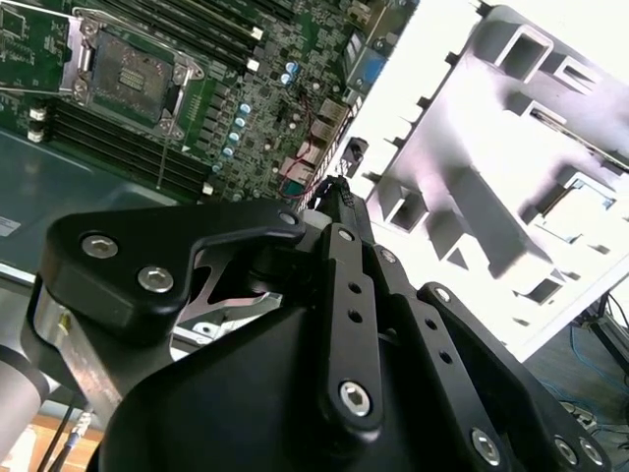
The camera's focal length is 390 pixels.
the spot at pixel x=433, y=193 z-depth: 37.2 centimetres
measured distance the spot at pixel x=261, y=256 to the spot at pixel x=116, y=308: 4.4 centimetres
sensor-to-spot at pixel x=74, y=125 distance: 33.1 centimetres
the spot at pixel x=169, y=182 to the spot at pixel x=74, y=125 straight line: 9.0 centimetres
